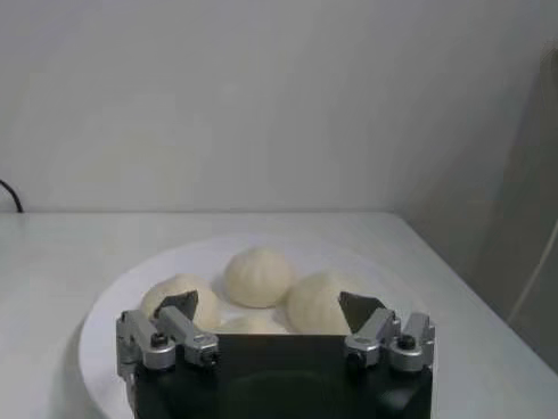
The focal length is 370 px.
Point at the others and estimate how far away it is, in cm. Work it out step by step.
Location: (260, 276)
Edges: (224, 277), (295, 277)
Size in pixels = 295 - 224 = 71 px
Real size ≈ 7.4 cm
Depth = focal length · real size / size in pixels = 370 · 7.4 / 71 = 38.6 cm
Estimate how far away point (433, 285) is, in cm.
47.2
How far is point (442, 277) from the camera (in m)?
0.49
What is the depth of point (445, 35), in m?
0.53
